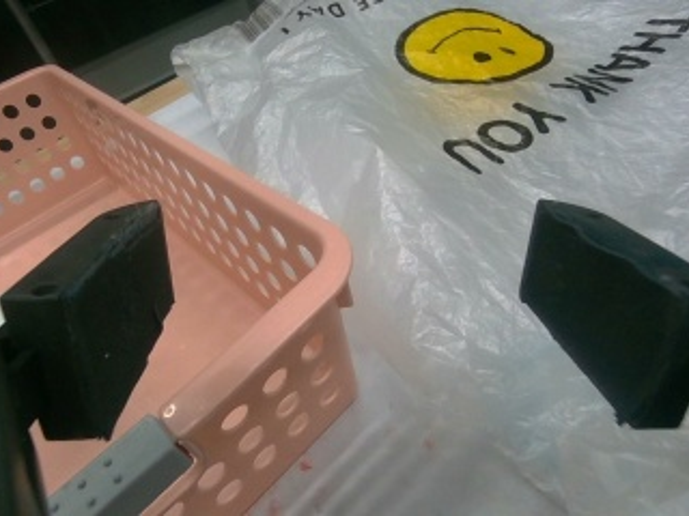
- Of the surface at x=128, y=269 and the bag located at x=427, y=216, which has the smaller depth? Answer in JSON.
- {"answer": "surface at x=128, y=269"}
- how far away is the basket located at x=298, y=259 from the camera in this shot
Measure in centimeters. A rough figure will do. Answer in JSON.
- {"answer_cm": 15}
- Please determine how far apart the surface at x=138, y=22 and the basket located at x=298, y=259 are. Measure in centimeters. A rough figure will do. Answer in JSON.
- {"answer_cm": 169}
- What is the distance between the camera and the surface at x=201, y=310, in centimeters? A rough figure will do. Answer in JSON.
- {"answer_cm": 23}
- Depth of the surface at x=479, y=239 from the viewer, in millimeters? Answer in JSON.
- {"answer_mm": 232}
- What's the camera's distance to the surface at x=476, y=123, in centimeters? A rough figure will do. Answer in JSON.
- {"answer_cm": 29}
